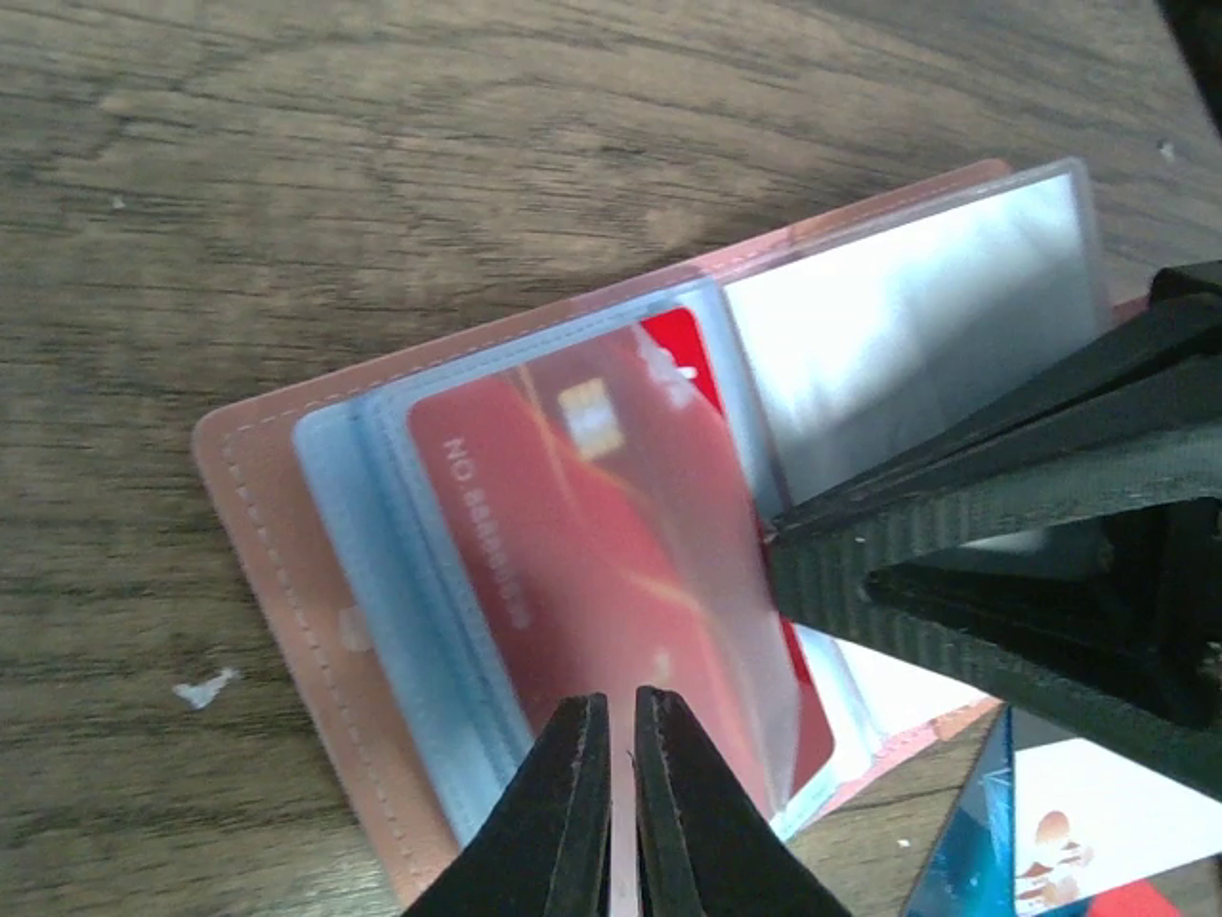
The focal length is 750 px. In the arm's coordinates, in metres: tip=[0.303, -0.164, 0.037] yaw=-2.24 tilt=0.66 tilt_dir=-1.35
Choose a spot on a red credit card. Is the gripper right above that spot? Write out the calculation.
Red credit card: at (573, 516)
Where the gripper would land: (547, 690)
Error right in the image ≈ -0.002 m
Error up in the image ≈ 0.028 m
Image right, in the arm's axes = (cos(yaw), sin(yaw)) = (cos(-2.24), sin(-2.24)) = (-0.620, -0.784)
Image up, in the arm's axes = (-sin(yaw), cos(yaw)) = (0.784, -0.620)
Move = error right · image right + error up · image up = -0.002 · (-0.620, -0.784) + 0.028 · (0.784, -0.620) = (0.023, -0.016) m
New position = tip + move = (0.303, -0.164) + (0.023, -0.016) = (0.326, -0.180) m
Length of the move = √(0.023² + (-0.016)²) = 0.028 m
Lined up (within 0.02 m)? 0.028 ≥ 0.02, so no
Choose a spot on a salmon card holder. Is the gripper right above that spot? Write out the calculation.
Salmon card holder: at (249, 516)
Where the gripper would land: (547, 690)
Error right in the image ≈ -0.044 m
Error up in the image ≈ 0.029 m
Image right, in the arm's axes = (cos(yaw), sin(yaw)) = (cos(-2.24), sin(-2.24)) = (-0.620, -0.784)
Image up, in the arm's axes = (-sin(yaw), cos(yaw)) = (0.784, -0.620)
Move = error right · image right + error up · image up = -0.044 · (-0.620, -0.784) + 0.029 · (0.784, -0.620) = (0.050, 0.017) m
New position = tip + move = (0.303, -0.164) + (0.050, 0.017) = (0.353, -0.147) m
Length of the move = √(0.050² + 0.017²) = 0.053 m
Lined up (within 0.02 m)? 0.053 ≥ 0.02, so no
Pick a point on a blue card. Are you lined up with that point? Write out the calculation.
Blue card: at (974, 841)
Where the gripper would land: (547, 690)
Error right in the image ≈ 0.098 m
Error up in the image ≈ -0.043 m
Image right, in the arm's axes = (cos(yaw), sin(yaw)) = (cos(-2.24), sin(-2.24)) = (-0.620, -0.784)
Image up, in the arm's axes = (-sin(yaw), cos(yaw)) = (0.784, -0.620)
Move = error right · image right + error up · image up = 0.098 · (-0.620, -0.784) + (-0.043) · (0.784, -0.620) = (-0.094, -0.050) m
New position = tip + move = (0.303, -0.164) + (-0.094, -0.050) = (0.209, -0.214) m
Length of the move = √((-0.094)² + (-0.050)²) = 0.106 m
Lined up (within 0.02 m)? 0.106 ≥ 0.02, so no
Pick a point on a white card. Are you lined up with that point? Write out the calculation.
White card: at (1117, 803)
Where the gripper would land: (547, 690)
Error right in the image ≈ 0.145 m
Error up in the image ≈ -0.042 m
Image right, in the arm's axes = (cos(yaw), sin(yaw)) = (cos(-2.24), sin(-2.24)) = (-0.620, -0.784)
Image up, in the arm's axes = (-sin(yaw), cos(yaw)) = (0.784, -0.620)
Move = error right · image right + error up · image up = 0.145 · (-0.620, -0.784) + (-0.042) · (0.784, -0.620) = (-0.123, -0.088) m
New position = tip + move = (0.303, -0.164) + (-0.123, -0.088) = (0.180, -0.252) m
Length of the move = √((-0.123)² + (-0.088)²) = 0.151 m
Lined up (within 0.02 m)? 0.151 ≥ 0.02, so no
